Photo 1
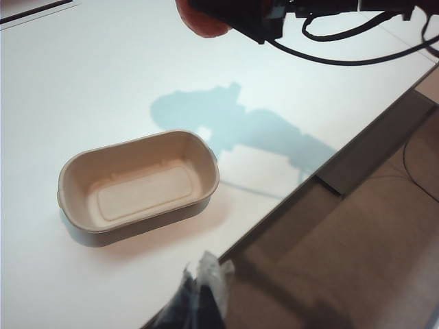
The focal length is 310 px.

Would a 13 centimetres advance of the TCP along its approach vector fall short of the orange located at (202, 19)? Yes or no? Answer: yes
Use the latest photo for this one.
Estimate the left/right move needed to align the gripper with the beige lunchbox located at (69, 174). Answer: left 18.4 centimetres
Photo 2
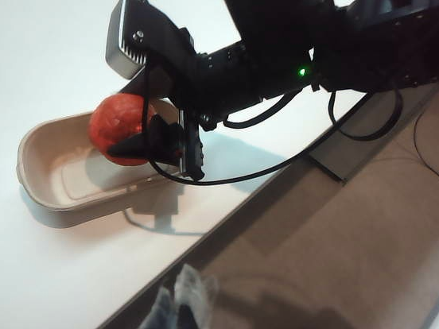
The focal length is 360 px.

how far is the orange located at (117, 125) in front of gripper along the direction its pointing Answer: about 25.3 centimetres
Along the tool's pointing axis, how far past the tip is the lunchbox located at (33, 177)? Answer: about 26.9 centimetres
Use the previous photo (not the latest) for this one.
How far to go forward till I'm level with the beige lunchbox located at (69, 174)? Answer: about 26.2 centimetres
